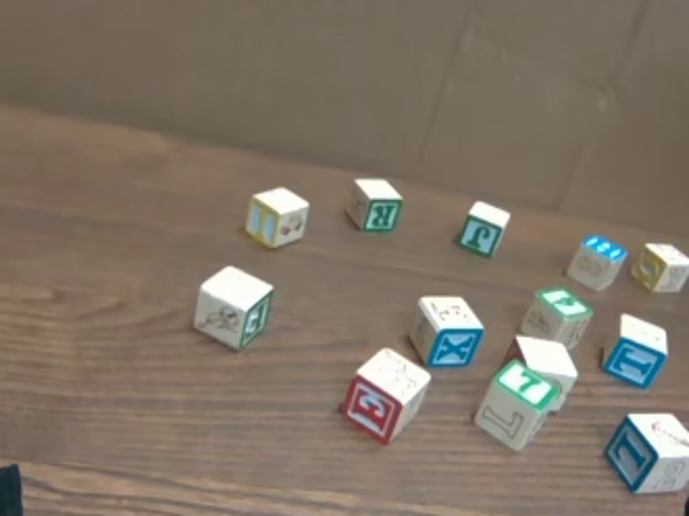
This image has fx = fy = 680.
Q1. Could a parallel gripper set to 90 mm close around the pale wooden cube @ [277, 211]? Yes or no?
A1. Yes.

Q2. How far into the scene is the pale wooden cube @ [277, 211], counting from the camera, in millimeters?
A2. The distance from the camera to the pale wooden cube @ [277, 211] is 458 mm.

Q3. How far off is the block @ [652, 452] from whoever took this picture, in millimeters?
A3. By my estimate, the block @ [652, 452] is 338 mm from the camera.

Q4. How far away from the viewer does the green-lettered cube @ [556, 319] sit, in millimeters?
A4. Seen from the camera, the green-lettered cube @ [556, 319] lies at a depth of 432 mm.

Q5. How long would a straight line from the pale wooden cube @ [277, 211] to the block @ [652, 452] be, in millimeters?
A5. Going straight from the pale wooden cube @ [277, 211] to the block @ [652, 452] covers 264 mm.

